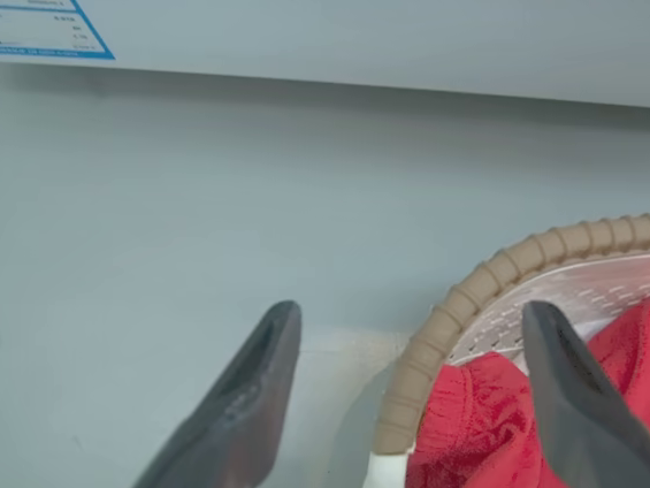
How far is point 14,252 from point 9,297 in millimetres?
22

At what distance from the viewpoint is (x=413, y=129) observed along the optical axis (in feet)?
1.052

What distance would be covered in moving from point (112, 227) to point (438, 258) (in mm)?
164

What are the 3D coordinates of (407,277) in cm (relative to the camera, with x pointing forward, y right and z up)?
(28.8, 4.3, -1.8)

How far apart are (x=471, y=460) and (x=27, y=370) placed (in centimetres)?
20.3

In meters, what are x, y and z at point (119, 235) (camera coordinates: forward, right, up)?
(0.294, -0.099, 0.003)

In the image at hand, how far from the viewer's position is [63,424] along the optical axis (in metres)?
0.261

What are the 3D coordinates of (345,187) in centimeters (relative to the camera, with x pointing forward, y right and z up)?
(30.8, 1.2, 3.0)

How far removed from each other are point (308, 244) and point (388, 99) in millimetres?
97

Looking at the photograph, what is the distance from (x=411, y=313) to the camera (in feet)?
0.920

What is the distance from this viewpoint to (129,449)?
25.9 centimetres

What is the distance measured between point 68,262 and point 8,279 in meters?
0.027

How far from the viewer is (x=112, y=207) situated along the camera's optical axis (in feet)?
0.977

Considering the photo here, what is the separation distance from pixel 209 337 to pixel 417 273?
4.25 inches

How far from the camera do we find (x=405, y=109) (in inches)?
12.74

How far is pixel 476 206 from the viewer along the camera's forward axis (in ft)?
0.997

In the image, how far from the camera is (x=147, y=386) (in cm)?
26.9

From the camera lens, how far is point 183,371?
274 millimetres
